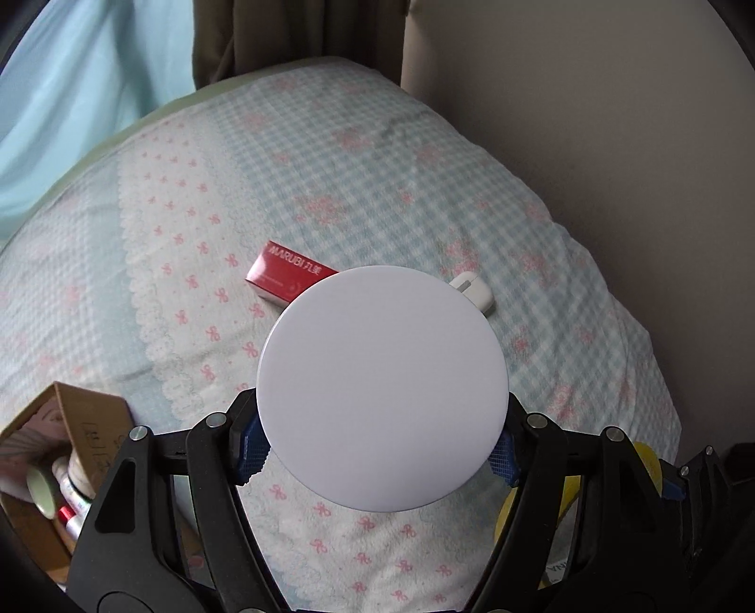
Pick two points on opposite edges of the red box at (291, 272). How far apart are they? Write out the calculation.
Actual size ≈ 4.6 cm
Edge pixels: (277, 304), (300, 254)
Size in pixels = √((300 - 277)² + (304 - 254)²) = 55 px
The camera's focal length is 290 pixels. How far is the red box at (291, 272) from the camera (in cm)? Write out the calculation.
Depth = focal length × actual size / size in pixels = 290 × 4.6 / 55 = 24.3 cm
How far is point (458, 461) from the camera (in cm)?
6.5
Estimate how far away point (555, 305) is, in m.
0.285
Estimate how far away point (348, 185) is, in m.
0.318
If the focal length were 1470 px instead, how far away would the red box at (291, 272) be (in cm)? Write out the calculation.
Depth = focal length × actual size / size in pixels = 1470 × 4.6 / 55 = 122.9 cm
